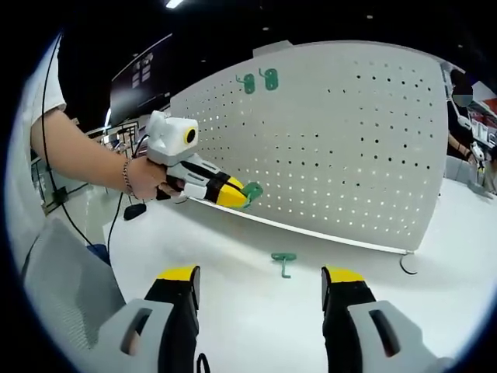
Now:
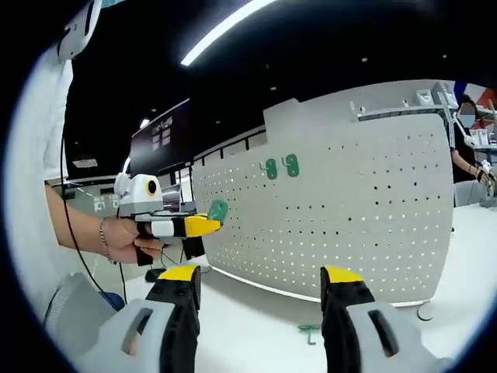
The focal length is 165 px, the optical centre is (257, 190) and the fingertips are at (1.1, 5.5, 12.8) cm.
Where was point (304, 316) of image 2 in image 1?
[278, 245]
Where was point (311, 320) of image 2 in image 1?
[286, 250]
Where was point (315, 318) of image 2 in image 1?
[290, 248]
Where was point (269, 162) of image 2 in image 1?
[247, 77]
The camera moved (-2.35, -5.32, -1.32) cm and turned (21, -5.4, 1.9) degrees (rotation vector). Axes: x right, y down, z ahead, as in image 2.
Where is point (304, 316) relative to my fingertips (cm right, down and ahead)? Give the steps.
Match in image 1: (278, 245)
Lens distortion: too large to triangulate
Estimated depth ≈ 26.5 cm
Right of the camera ≈ 9.8 cm
Down from the camera ≈ 26.8 cm
From the fingertips = (right, down, depth) - fingertips = (9.8, 26.8, 26.5) - (1.1, 5.5, 12.8) = (8.7, 21.3, 13.7) cm
Would the fingertips close on that exact spot? no
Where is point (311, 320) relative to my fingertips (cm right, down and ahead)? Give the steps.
Match in image 1: (286, 250)
Lens distortion: too large to triangulate
Estimated depth ≈ 24.7 cm
Right of the camera ≈ 11.1 cm
Down from the camera ≈ 26.7 cm
From the fingertips = (right, down, depth) - fingertips = (11.1, 26.7, 24.7) - (1.1, 5.5, 12.8) = (10.0, 21.2, 11.9) cm
Would the fingertips close on that exact spot? no
